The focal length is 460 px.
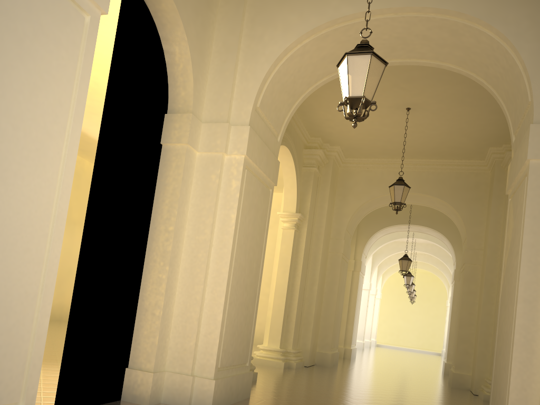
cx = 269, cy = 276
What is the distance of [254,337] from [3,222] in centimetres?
1720

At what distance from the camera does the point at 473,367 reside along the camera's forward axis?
41.9 feet

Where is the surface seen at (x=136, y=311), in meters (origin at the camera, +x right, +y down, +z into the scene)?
(-1.82, 0.48, 6.33)

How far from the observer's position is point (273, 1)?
21.9 ft

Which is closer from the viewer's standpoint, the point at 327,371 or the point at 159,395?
the point at 159,395

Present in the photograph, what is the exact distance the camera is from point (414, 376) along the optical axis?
1480 cm

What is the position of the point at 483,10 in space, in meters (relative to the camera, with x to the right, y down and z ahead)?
(2.66, -3.30, 5.75)

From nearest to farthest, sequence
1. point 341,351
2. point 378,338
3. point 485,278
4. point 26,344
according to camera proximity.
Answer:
point 26,344
point 485,278
point 341,351
point 378,338

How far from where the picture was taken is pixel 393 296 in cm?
3979

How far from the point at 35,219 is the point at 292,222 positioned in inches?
395

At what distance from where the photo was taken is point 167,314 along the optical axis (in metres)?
6.35

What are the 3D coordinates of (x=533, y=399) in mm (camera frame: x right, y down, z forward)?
(2903, 1364, 5090)

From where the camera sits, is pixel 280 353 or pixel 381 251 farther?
pixel 381 251

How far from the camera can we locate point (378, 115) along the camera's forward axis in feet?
37.5

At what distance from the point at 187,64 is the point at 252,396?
5.16 meters

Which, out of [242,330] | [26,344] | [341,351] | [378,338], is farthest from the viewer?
[378,338]

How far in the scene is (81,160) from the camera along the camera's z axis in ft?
62.0

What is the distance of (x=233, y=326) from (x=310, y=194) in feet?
24.2

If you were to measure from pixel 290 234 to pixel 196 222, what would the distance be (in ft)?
21.7

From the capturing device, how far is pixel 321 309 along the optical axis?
14.5m

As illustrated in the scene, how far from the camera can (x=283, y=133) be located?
789 cm

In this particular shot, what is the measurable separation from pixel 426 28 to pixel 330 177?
7.55m

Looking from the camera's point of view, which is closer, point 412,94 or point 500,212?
point 412,94
